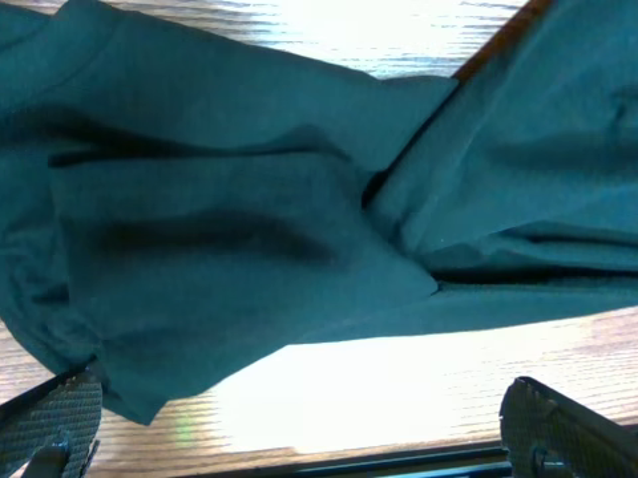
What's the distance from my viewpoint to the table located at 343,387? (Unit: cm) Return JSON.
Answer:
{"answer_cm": 30.6}
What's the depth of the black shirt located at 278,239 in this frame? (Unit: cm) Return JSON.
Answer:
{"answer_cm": 21.4}
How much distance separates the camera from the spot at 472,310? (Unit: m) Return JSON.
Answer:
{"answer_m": 0.267}
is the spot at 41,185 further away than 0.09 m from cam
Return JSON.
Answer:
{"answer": true}
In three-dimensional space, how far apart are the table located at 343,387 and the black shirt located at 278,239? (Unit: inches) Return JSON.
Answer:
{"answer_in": 5.7}
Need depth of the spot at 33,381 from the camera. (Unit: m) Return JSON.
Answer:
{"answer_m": 0.266}
